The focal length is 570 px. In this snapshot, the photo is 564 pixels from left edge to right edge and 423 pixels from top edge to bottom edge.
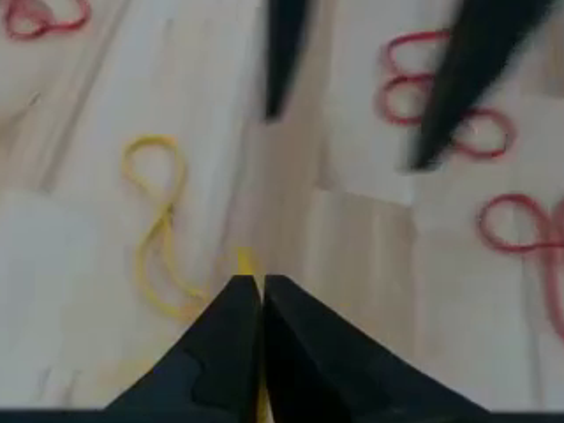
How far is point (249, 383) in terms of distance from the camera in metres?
0.067

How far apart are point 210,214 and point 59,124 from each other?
0.086 metres

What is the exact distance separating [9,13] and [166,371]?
288mm

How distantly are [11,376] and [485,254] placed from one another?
0.635 feet

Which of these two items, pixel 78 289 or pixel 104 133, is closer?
pixel 78 289

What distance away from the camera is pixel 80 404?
0.640 feet

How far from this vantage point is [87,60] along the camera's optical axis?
0.280 m

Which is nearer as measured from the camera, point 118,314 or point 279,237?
point 118,314

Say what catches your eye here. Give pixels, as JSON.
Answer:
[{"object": "yellow rubber band", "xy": [161, 224]}]

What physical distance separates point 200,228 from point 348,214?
64 mm

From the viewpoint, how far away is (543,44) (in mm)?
324

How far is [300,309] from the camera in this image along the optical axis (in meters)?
0.091

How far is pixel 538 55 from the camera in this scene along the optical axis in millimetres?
319

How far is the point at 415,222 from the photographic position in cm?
25.3

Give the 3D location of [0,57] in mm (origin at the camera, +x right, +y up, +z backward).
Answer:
(-143, 79, -274)

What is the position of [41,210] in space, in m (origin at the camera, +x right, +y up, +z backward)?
(-0.102, 0.000, -0.233)

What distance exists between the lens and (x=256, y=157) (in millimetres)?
261

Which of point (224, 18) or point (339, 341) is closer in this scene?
point (339, 341)
